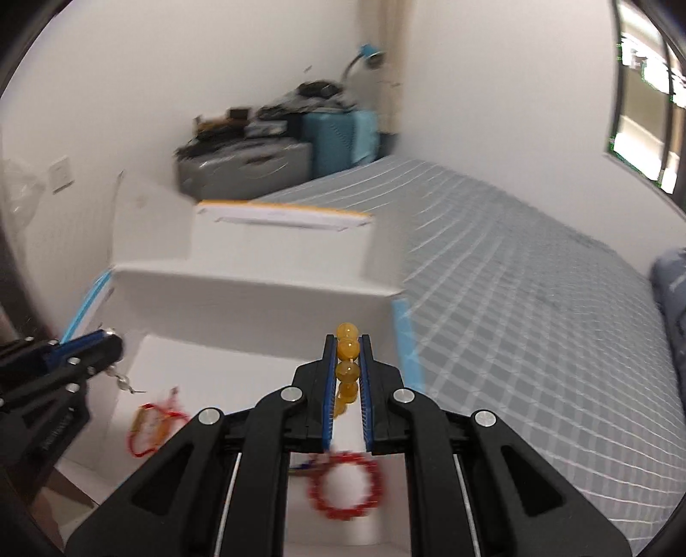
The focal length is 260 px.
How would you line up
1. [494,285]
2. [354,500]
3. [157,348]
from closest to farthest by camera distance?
[354,500], [157,348], [494,285]

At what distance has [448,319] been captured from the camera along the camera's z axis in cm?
41.8

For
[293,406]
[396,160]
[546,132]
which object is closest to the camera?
[293,406]

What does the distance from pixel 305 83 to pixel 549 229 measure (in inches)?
44.97

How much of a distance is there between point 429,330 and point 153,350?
0.41 meters

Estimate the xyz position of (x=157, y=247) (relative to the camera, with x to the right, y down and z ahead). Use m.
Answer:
(-0.293, -0.048, 0.321)

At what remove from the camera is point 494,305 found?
46.8 cm

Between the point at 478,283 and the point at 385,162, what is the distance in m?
0.76

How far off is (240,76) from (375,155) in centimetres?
70.9

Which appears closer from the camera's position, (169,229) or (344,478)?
(344,478)

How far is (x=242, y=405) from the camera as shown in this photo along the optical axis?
25.2 centimetres

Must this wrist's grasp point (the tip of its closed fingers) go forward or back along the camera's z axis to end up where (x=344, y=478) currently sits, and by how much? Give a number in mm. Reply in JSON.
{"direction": "forward", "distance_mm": 77}

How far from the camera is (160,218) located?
12.63 inches

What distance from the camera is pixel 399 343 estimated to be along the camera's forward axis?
213 millimetres

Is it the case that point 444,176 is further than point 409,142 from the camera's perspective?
No

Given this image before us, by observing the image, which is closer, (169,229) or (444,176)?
(169,229)

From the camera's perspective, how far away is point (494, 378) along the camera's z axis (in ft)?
1.06

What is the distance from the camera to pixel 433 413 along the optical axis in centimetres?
6.3

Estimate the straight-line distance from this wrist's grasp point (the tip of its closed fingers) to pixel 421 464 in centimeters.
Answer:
8.5

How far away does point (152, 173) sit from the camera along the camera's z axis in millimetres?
658

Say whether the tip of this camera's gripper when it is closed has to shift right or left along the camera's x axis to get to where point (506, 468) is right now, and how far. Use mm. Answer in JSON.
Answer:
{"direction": "right", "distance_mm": 34}

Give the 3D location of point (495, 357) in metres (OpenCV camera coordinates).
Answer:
(0.227, 0.122, 0.358)

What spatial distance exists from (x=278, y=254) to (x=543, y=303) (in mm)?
590

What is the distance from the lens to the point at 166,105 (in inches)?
22.27

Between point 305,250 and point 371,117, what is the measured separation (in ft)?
2.84

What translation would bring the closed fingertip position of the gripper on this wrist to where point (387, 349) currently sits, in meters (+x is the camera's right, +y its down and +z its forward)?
(0.035, 0.033, 0.125)

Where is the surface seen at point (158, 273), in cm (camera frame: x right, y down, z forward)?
(-20.5, -0.7, 22.8)
